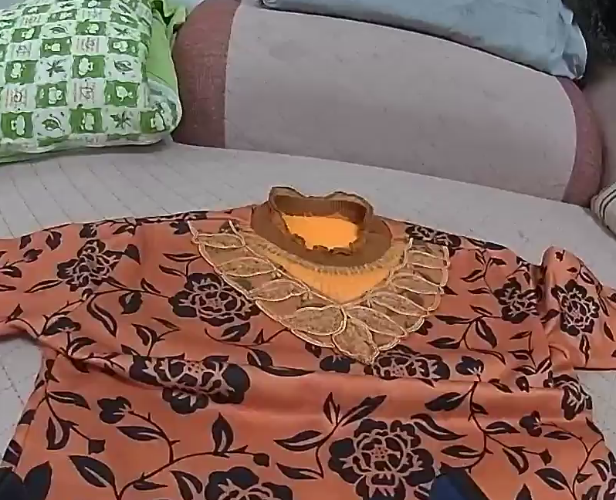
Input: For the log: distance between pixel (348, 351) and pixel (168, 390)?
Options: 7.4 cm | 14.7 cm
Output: 14.7 cm
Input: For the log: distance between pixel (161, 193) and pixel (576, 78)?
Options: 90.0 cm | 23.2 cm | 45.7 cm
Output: 90.0 cm
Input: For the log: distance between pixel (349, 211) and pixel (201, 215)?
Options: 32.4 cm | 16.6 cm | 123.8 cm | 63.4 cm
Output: 16.6 cm
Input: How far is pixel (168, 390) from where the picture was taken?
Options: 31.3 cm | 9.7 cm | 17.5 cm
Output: 31.3 cm
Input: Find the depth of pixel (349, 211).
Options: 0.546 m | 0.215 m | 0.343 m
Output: 0.546 m
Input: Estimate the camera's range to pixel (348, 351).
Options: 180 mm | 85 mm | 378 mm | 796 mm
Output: 378 mm
